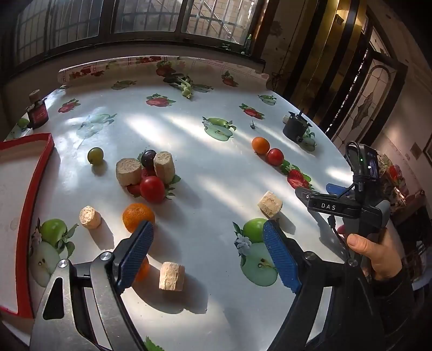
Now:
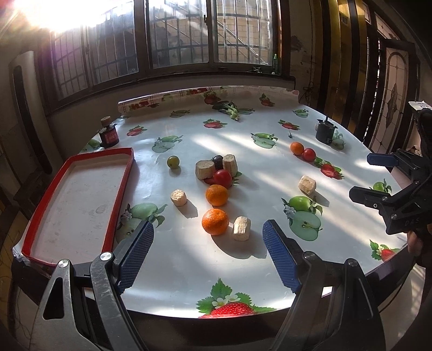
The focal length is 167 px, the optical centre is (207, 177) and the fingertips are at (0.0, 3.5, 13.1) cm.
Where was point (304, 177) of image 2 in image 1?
[269, 195]
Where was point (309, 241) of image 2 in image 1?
[264, 287]
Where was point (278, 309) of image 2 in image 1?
out of view
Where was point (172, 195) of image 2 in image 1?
[81, 216]
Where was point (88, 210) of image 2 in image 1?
[4, 224]
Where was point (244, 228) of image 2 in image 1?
[174, 283]
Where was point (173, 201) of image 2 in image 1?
[82, 223]
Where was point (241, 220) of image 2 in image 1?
[169, 269]
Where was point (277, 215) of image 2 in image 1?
[225, 253]
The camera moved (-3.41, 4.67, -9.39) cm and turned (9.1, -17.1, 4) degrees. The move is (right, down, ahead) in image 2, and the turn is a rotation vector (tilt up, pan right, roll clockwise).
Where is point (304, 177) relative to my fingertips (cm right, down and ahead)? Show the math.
Match in image 1: (269, 195)
Lens distortion: large, but it has little effect on this depth
Corrected for the turn = (269, 195) rotated by (-9.1, 17.1, -4) degrees = (341, 221)
Disparity in y = 221 - 177 = 44 px
Pixels from centre = 221 - 177 = 44 px
Depth = (focal length * move down - pixels from centre * move ahead) / disparity = (167 * 4.67 - 44 * (-9.39)) / 44 = (779.89 - (-413.16)) / 44 = 1193.05 / 44 = 27.1 cm
Right of the camera ~ 18.0 cm
Down from the camera ~ 0.1 cm
From the fingertips = (right, down, depth) - fingertips = (18.0, 0.1, 27.1) - (0.0, 3.5, 13.1) = (18.0, -3.4, 14.0) cm
Between the fingers? no
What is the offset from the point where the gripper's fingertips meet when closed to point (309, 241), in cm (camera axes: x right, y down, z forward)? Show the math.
Match in image 1: (264, 287)
Lens distortion: too large to triangulate
Depth ~ 19.9 cm
Right of the camera ~ 15.0 cm
Down from the camera ~ 9.5 cm
From the fingertips = (right, down, depth) - fingertips = (15.0, 9.5, 19.9) - (0.0, 3.5, 13.1) = (15.0, 6.0, 6.8) cm
Between the fingers? no
